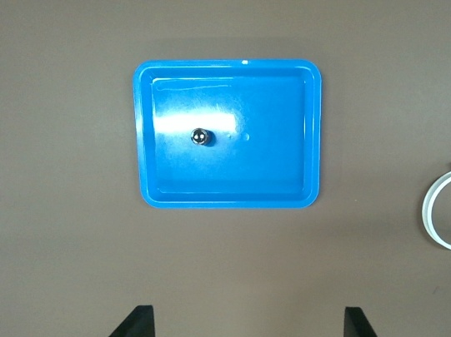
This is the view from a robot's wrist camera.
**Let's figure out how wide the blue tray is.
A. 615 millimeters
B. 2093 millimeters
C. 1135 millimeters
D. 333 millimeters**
D.

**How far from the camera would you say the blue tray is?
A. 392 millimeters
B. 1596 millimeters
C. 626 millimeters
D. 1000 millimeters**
C.

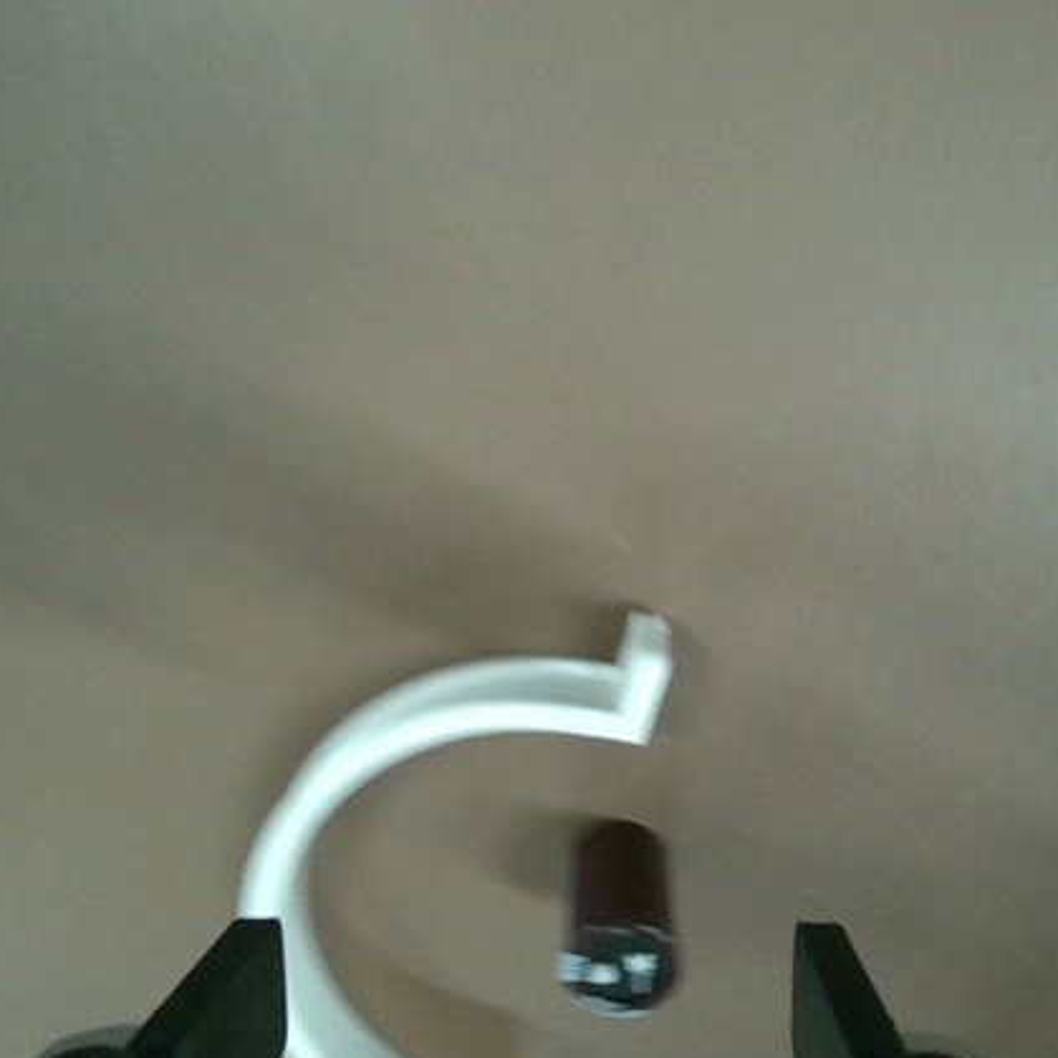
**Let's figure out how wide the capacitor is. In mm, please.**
26 millimeters

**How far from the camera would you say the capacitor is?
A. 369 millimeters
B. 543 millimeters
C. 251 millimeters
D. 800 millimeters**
C.

